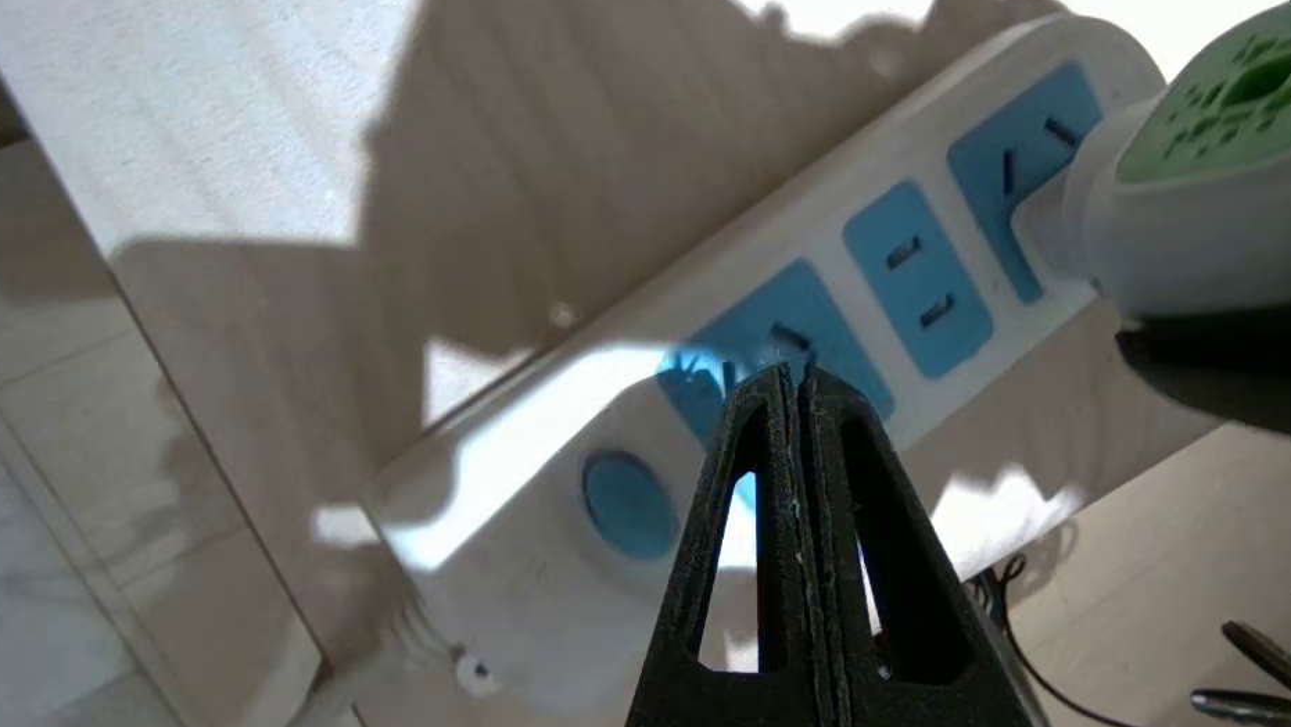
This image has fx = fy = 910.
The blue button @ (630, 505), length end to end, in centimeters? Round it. Approx. 2 centimeters.
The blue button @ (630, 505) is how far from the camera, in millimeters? Approx. 164 millimeters.
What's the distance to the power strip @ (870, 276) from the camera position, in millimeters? Approx. 178 millimeters.
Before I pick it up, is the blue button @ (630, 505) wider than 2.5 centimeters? No.
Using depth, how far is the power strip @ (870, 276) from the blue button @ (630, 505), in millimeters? Approx. 65 millimeters.
